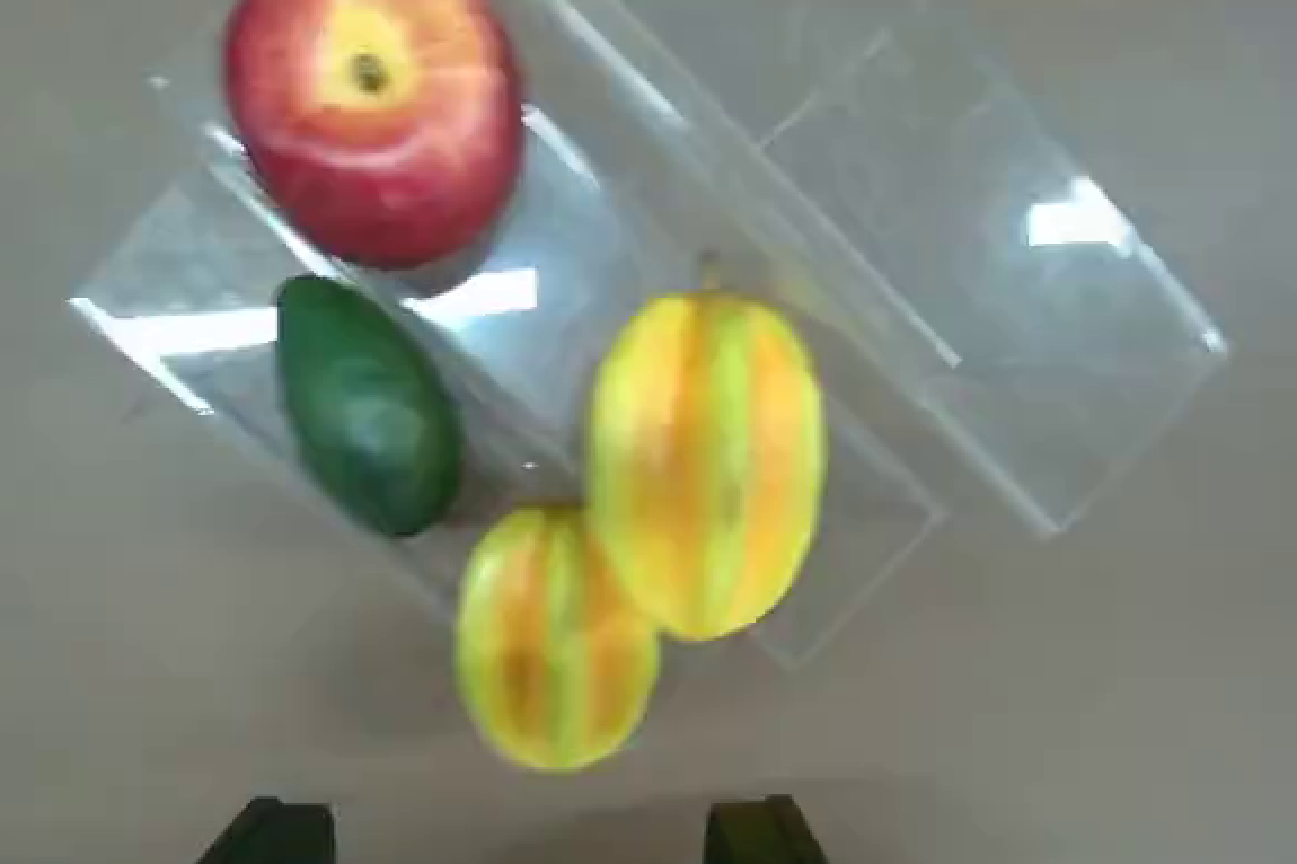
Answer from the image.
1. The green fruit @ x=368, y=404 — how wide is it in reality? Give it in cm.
Maybe 5.4 cm.
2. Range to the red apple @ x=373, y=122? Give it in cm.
I'd estimate 20.6 cm.
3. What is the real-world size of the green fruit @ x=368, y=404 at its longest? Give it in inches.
I make the green fruit @ x=368, y=404 about 3.8 in.
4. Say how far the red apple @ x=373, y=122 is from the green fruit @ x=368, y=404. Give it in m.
The distance is about 0.103 m.
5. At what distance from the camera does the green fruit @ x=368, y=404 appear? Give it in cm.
Roughly 29.1 cm.
